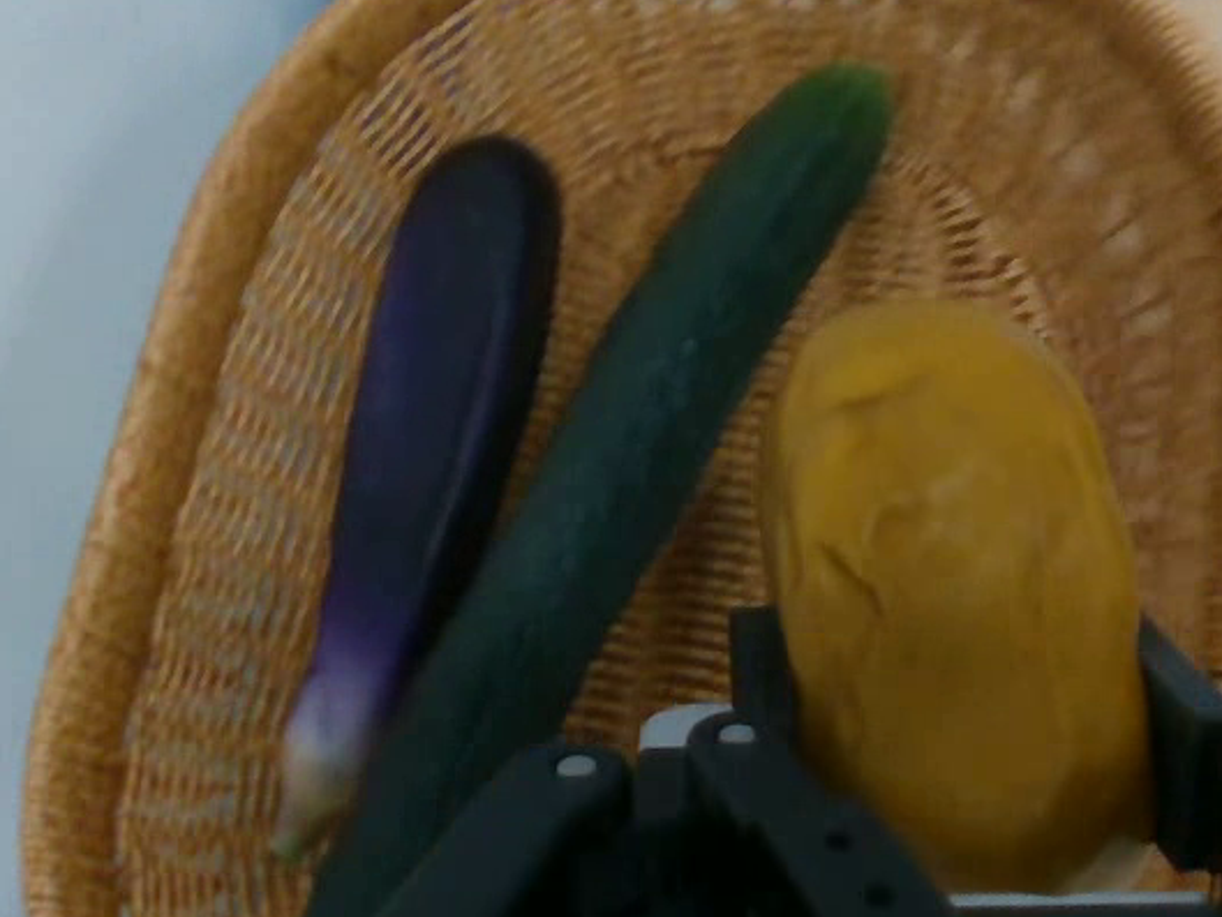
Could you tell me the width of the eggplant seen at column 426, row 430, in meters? approximately 0.043 m
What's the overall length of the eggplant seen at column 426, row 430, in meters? approximately 0.189 m
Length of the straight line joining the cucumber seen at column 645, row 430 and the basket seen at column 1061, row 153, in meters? approximately 0.132 m
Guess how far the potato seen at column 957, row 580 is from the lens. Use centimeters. approximately 16.0 cm
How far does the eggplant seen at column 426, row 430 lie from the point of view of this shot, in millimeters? approximately 367 mm
